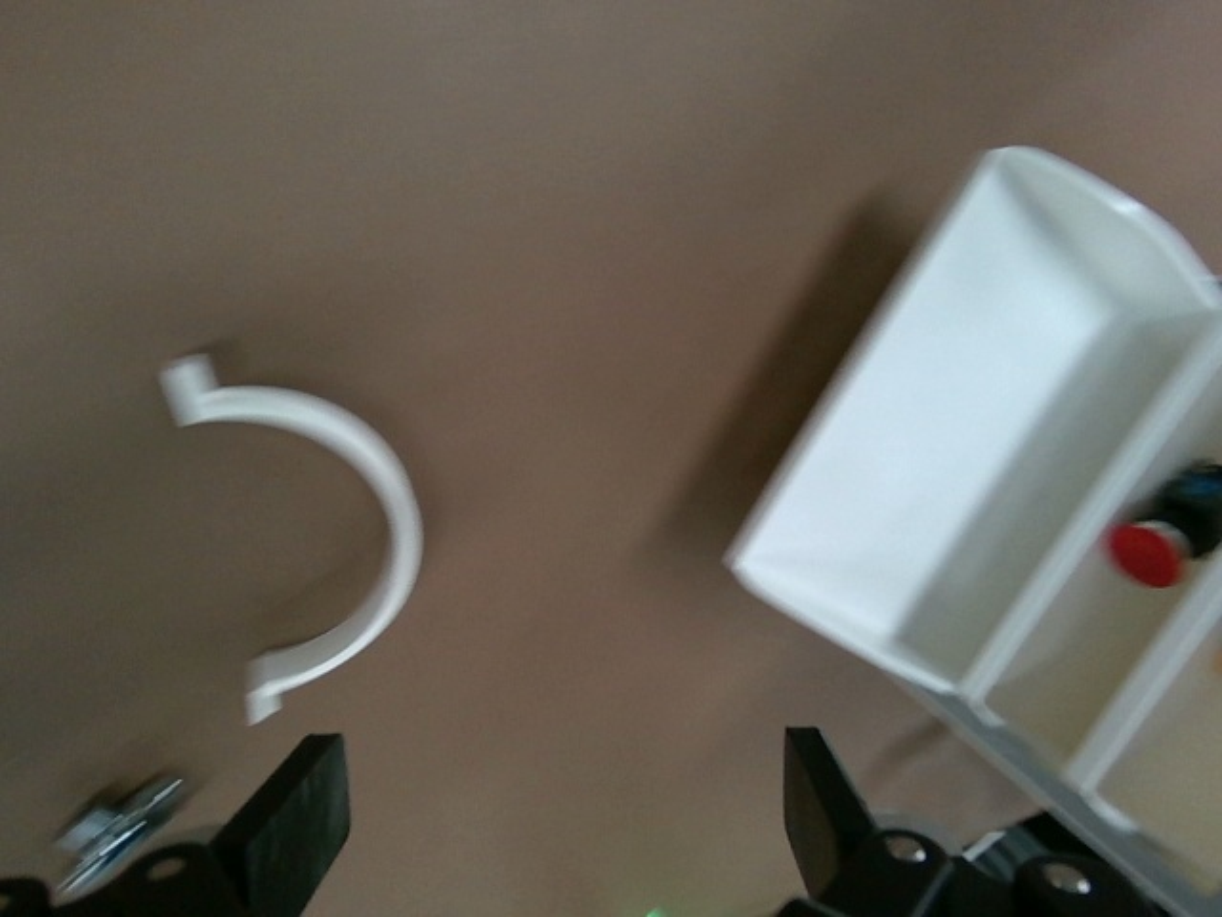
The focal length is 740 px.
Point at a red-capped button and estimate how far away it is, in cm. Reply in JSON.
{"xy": [1148, 549], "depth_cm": 38.6}
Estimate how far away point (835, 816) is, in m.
0.115
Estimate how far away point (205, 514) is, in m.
0.366
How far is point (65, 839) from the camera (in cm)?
39.8
